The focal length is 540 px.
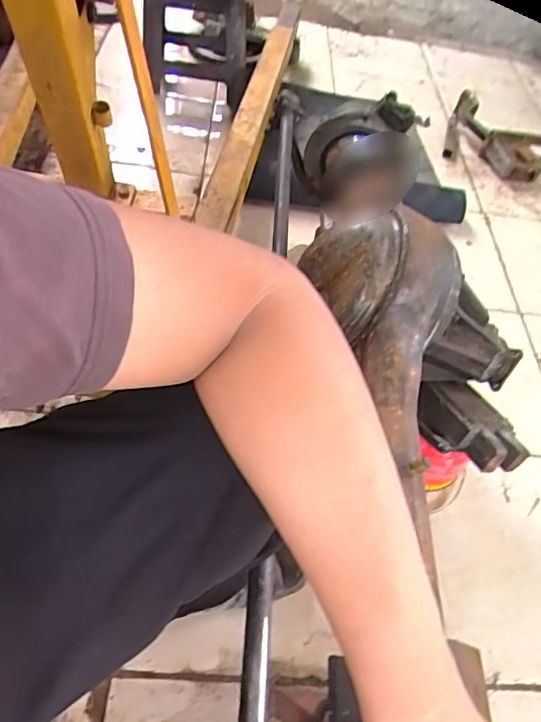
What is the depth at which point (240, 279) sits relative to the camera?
295 millimetres

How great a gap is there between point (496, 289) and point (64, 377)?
1083 mm

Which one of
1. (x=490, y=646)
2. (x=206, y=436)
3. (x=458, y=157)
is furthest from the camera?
(x=458, y=157)

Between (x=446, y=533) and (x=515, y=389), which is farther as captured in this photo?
(x=515, y=389)

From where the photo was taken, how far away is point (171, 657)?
28.41 inches

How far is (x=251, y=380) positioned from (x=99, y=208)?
0.379ft

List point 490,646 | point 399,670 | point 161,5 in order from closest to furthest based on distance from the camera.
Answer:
point 399,670 → point 490,646 → point 161,5

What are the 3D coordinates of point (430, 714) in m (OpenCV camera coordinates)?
(0.081, 0.180, 0.264)

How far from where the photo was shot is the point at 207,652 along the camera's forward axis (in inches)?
28.79

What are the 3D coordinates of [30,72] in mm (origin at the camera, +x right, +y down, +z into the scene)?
(-310, -372, 720)

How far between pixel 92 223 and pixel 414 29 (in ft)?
5.457

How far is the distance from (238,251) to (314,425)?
107 mm

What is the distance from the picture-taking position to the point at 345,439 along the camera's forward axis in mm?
294

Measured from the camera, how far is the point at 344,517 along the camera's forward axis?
28.8cm

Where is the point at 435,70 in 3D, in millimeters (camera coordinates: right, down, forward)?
(449, -787, 1479)

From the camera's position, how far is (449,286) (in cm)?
65.2

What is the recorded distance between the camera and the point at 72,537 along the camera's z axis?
0.339 metres

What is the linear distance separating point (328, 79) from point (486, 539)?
4.042 feet

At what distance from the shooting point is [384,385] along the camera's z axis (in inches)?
24.49

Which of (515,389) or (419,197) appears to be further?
(419,197)

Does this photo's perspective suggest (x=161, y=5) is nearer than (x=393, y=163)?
No

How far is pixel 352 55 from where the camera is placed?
147.5cm

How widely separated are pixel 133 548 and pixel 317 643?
20.50 inches
